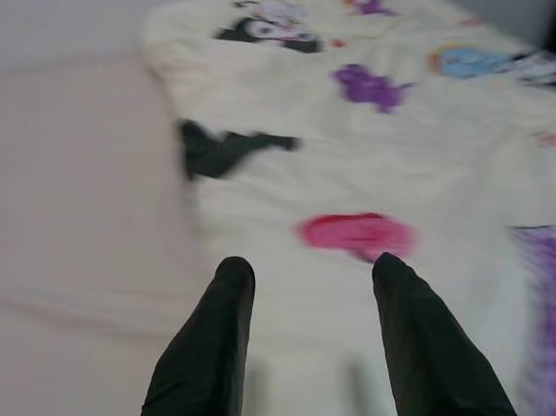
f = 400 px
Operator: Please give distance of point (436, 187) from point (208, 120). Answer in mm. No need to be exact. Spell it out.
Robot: two hundred thirty-eight millimetres
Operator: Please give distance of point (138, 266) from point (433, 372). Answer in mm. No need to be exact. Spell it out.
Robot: three hundred eighteen millimetres
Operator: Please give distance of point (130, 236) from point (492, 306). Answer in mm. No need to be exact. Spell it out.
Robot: three hundred two millimetres
